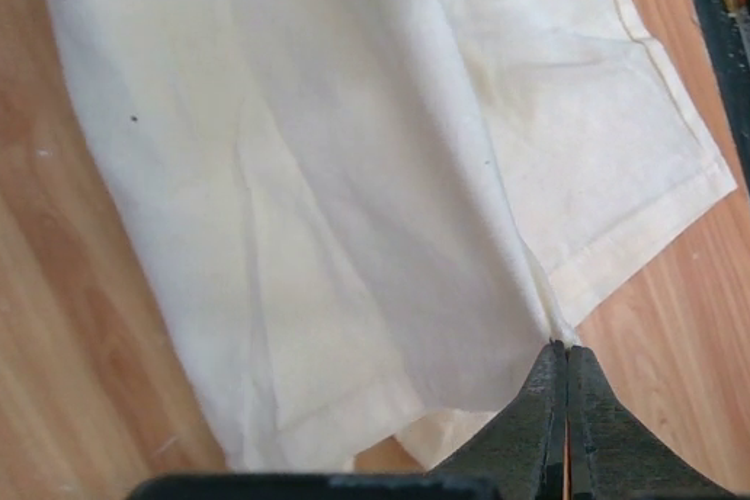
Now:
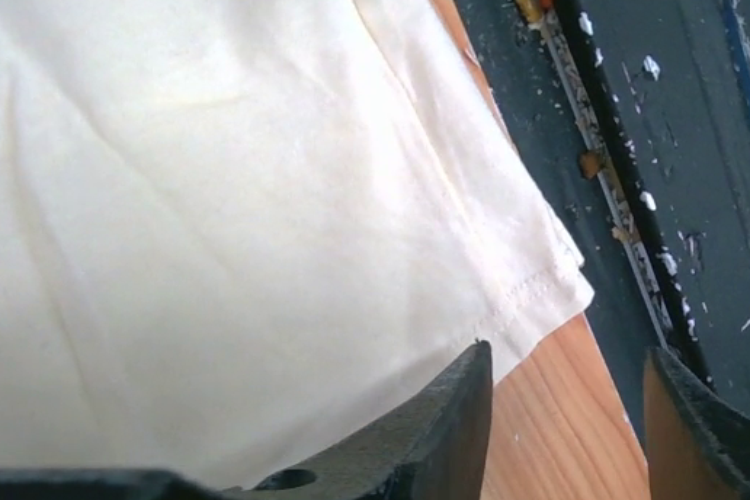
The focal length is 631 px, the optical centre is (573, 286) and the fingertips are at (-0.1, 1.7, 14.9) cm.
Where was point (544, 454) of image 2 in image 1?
[711, 274]
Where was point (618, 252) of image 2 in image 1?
out of view
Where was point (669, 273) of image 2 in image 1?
out of view
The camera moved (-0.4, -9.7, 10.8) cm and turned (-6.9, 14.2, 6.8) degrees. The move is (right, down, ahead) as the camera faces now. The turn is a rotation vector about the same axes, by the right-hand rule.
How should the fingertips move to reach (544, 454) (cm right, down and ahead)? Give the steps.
Same point in image 1: (711, 274)
Lens distortion: small
Without the rotation = (711, 274) rotated by (6.9, -14.2, -6.8) degrees = (546, 191)
Disparity in y = 191 - 454 = -263 px
Pixels from centre = 191 - 286 = -95 px
Depth = (focal length * move down - pixels from centre * move ahead) / disparity = (631 * (-9.7) - (-95) * 10.8) / (-263) = (-6120.7 - (-1026)) / (-263) = -5094.7 / (-263) = 19.4 cm
Right of the camera = (x - centre x) * depth / focal length = (544 - 573) * 19.4 / 631 = -0.9 cm
Down from the camera = (y - centre y) * depth / focal length = (454 - 286) * 19.4 / 631 = 5.2 cm
From the fingertips = (right, down, depth) - fingertips = (-0.9, 5.2, 19.4) - (-0.1, 1.7, 14.9) = (-0.8, 3.5, 4.5) cm
Would the fingertips close on that exact spot? no
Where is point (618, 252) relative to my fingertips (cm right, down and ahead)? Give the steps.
Same point in image 1: out of view, so can't triangulate
Depth by eye ≈ 23.0 cm
Right of the camera = (x - centre x) * depth / focal length = (618 - 573) * 23.0 / 631 = 1.6 cm
Down from the camera = (y - centre y) * depth / focal length = (252 - 286) * 23.0 / 631 = -1.2 cm
From the fingertips = (right, down, depth) - fingertips = (1.6, -1.2, 23.0) - (-0.1, 1.7, 14.9) = (1.7, -2.9, 8.1) cm
Would the fingertips close on that exact spot? no
